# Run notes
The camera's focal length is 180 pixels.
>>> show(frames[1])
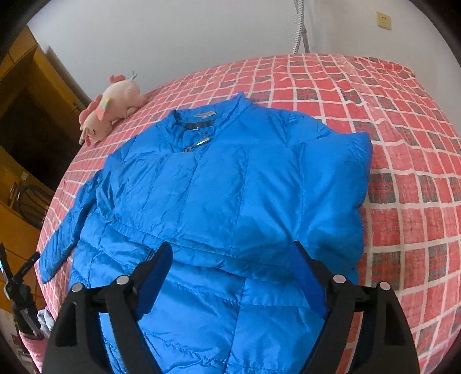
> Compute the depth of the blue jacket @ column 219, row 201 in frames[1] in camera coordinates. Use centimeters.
Depth: 18.9 centimeters.
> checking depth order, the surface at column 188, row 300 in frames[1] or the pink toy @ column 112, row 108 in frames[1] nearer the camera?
That would be the surface at column 188, row 300 in frames[1].
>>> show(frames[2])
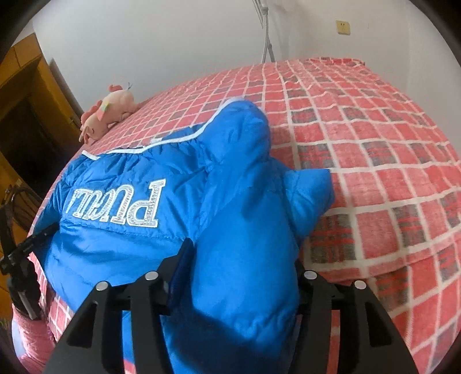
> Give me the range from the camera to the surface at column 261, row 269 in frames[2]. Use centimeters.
7.0 centimeters, roughly.
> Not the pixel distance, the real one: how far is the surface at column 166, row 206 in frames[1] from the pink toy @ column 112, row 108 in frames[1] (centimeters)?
My estimate is 54.6 centimeters.
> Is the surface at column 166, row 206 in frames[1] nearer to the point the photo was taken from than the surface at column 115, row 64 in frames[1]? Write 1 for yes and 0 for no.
1
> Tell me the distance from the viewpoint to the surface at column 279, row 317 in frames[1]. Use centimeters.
The camera is 11.5 centimeters from the surface at column 279, row 317 in frames[1].
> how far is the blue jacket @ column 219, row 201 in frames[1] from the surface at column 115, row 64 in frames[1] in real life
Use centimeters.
approx 144.8 centimeters
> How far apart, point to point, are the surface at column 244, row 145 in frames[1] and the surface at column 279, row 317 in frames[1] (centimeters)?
Close to 20.0 centimeters.
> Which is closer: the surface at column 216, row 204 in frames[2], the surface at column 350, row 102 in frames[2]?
Looks like the surface at column 216, row 204 in frames[2].
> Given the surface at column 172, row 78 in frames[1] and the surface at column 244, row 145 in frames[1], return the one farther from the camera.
The surface at column 172, row 78 in frames[1] is the more distant one.
